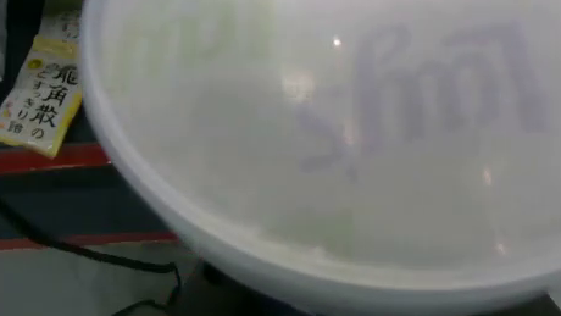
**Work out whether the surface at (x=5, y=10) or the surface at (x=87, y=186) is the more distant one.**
the surface at (x=87, y=186)

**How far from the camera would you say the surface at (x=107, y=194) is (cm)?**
around 105.8 cm

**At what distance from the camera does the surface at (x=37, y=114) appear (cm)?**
around 64.7 cm

